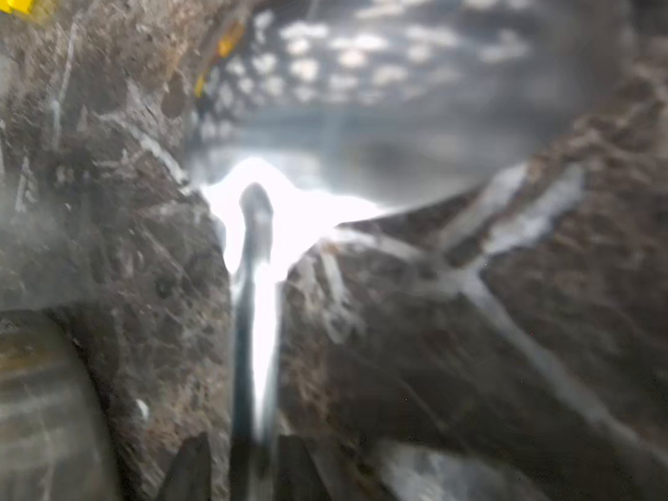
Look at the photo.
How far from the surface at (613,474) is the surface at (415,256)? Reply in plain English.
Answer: As the crow flies, the surface at (415,256) to the surface at (613,474) is 4.2 centimeters.
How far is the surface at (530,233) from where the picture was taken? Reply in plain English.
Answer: The camera is separated from the surface at (530,233) by 8.4 centimeters.
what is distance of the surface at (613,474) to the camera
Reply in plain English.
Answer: The estimated depth of the surface at (613,474) from the camera is 7.8 centimeters.
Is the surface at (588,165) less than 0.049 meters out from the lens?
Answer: no
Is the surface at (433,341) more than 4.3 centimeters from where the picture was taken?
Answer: yes
